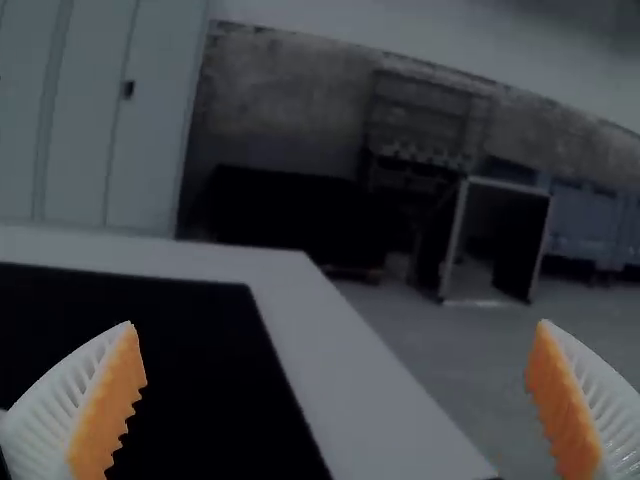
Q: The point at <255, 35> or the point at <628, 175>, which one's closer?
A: the point at <255, 35>
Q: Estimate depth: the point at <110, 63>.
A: about 10.0 feet
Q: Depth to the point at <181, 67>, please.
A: about 10.5 feet
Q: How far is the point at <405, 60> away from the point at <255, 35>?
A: about 3.9 feet
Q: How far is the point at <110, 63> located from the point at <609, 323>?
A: about 13.1 feet
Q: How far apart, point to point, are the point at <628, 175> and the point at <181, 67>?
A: about 14.9 feet
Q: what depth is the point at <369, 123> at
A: about 13.8 feet
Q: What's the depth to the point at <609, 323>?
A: about 12.2 feet
